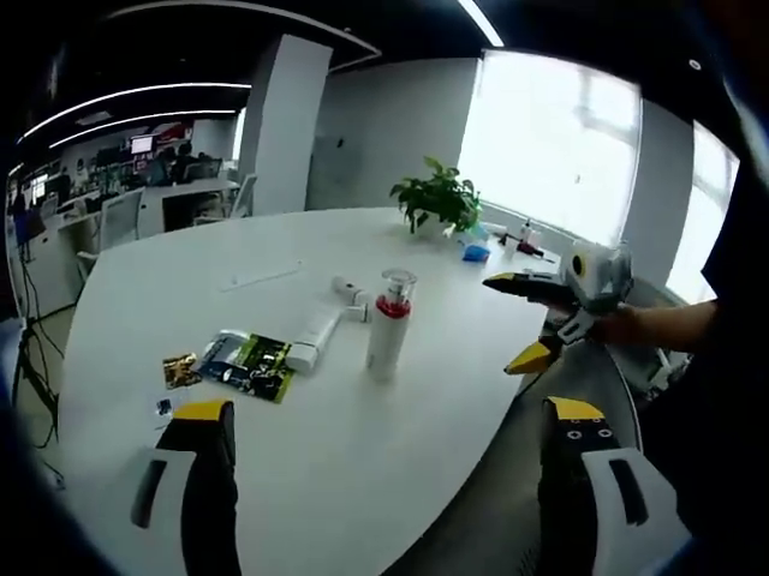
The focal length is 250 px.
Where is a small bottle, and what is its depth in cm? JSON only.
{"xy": [391, 315], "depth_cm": 31.0}
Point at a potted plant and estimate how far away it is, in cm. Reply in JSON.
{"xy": [436, 203], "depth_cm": 100.5}
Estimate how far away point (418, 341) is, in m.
0.47
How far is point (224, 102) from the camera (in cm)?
344.0
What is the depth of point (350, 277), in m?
0.65
